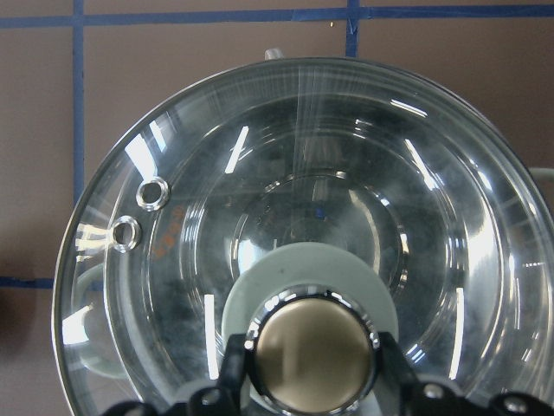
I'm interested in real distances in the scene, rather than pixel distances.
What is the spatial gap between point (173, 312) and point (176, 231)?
1.95 inches

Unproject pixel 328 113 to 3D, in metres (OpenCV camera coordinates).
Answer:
(0.027, -0.054, 0.236)

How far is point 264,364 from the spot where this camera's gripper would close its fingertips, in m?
0.027

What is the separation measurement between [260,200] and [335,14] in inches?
6.92

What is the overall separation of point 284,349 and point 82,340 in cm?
12.1

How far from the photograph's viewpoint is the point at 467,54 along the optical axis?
32.5 centimetres

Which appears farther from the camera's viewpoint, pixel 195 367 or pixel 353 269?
pixel 195 367

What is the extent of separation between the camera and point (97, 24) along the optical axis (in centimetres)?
35.2

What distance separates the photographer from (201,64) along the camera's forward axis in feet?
1.132

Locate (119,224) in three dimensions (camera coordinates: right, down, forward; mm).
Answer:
(-86, 10, 211)

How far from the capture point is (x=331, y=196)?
28.1cm

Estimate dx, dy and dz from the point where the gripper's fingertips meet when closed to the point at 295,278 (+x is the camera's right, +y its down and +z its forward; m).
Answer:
(-0.005, -0.029, 0.010)

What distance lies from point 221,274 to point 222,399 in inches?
6.56

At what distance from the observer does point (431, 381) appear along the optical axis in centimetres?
11.6

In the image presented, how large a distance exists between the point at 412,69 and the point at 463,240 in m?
0.159

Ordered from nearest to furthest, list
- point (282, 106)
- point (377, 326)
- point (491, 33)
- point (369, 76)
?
1. point (377, 326)
2. point (369, 76)
3. point (282, 106)
4. point (491, 33)

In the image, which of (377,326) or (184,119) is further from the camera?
(184,119)

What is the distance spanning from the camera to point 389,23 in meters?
0.330

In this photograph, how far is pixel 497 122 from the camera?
32.5 centimetres

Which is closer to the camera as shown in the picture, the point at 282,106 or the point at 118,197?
the point at 118,197

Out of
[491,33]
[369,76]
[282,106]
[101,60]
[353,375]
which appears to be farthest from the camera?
[101,60]

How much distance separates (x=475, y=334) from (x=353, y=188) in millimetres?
116

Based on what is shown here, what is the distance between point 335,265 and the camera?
174 millimetres

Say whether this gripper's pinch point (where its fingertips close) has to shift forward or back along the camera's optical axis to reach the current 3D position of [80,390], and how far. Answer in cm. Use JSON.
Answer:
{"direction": "forward", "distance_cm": 3.2}

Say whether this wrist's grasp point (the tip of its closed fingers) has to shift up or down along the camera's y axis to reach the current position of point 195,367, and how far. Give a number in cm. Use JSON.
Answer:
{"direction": "down", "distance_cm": 3.8}

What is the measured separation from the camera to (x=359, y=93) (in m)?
0.217

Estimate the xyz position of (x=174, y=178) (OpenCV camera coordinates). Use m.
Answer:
(-0.062, -0.015, 0.229)
